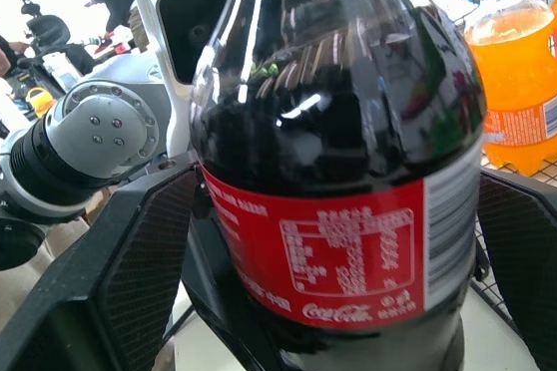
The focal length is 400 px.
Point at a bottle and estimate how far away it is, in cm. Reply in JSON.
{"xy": [311, 206], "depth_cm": 6.0}
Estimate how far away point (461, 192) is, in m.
0.07
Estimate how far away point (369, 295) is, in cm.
6.6
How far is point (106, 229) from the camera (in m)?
0.06
